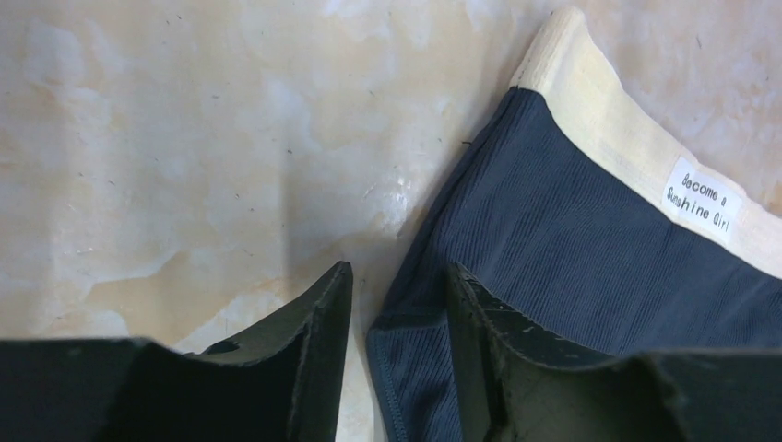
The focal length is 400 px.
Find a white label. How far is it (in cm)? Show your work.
Pixel: (699, 200)
Opposite edges: (692, 223), (714, 178)
Apparent span = √((714 − 692)² + (223 − 178)²) = 50 px
Actual span ≈ 2.8 cm
Depth = focal length × actual span / apparent span = 400 × 2.8 / 50 = 22.4 cm
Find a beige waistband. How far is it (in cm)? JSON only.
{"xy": [565, 71], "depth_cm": 16.5}
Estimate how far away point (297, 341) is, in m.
0.076
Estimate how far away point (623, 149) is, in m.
0.191
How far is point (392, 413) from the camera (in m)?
0.165
